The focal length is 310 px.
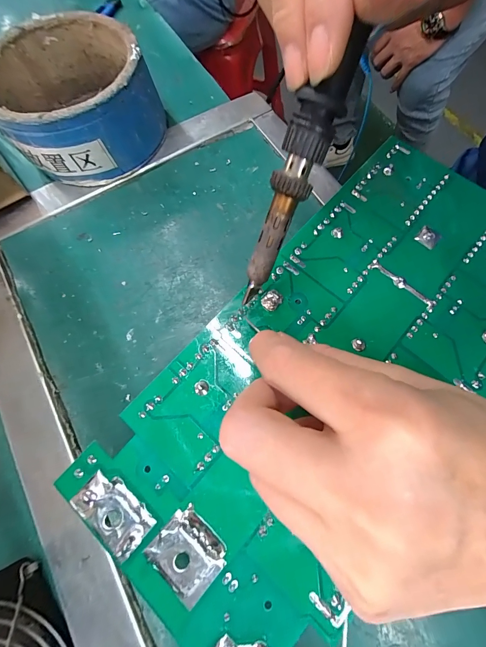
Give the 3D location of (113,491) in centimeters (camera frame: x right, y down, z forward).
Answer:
(-5.9, 7.8, 16.2)

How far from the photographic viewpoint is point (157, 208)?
267 millimetres

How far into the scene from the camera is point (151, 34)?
327 millimetres

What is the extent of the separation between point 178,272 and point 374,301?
0.152 metres

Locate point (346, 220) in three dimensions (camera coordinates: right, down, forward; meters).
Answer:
(0.067, -0.066, 0.184)

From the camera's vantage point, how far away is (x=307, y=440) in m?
0.089

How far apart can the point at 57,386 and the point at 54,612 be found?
0.122 metres

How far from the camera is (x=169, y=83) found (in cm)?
30.3

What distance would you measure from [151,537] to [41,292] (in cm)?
19.6

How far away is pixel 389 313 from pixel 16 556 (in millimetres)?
249

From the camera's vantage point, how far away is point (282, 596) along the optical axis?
0.141 m

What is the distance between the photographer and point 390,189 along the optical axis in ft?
0.613

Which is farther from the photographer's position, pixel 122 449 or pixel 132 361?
pixel 132 361

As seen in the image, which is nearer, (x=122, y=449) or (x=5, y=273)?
(x=122, y=449)

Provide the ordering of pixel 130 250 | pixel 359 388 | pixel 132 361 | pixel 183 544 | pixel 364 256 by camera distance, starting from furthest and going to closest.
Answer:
1. pixel 130 250
2. pixel 132 361
3. pixel 364 256
4. pixel 183 544
5. pixel 359 388

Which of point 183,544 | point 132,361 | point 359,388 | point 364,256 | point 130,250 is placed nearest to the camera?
point 359,388

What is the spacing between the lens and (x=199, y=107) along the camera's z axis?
0.291 m

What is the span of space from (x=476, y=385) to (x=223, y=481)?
13.7 cm

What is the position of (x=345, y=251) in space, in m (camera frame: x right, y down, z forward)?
(0.064, -0.044, 0.179)

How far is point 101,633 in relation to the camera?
7.36 inches

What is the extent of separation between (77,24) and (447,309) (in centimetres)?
35.5

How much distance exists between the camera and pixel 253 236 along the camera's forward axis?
25.1cm
